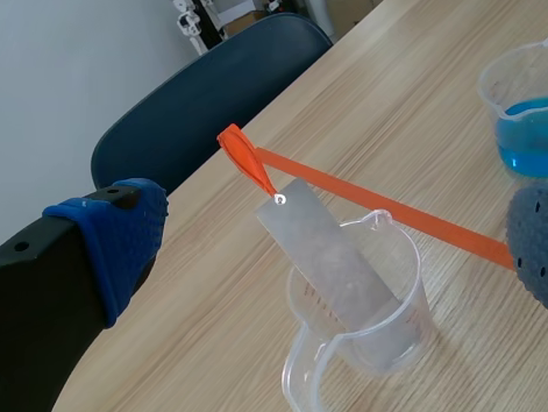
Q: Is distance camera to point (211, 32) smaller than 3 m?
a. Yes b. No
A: a. Yes
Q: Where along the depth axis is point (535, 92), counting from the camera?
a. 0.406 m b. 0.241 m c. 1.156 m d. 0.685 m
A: a. 0.406 m
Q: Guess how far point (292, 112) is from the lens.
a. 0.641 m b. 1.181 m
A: a. 0.641 m
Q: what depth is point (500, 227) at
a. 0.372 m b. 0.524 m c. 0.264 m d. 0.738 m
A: a. 0.372 m
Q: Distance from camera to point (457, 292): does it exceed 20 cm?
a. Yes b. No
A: a. Yes
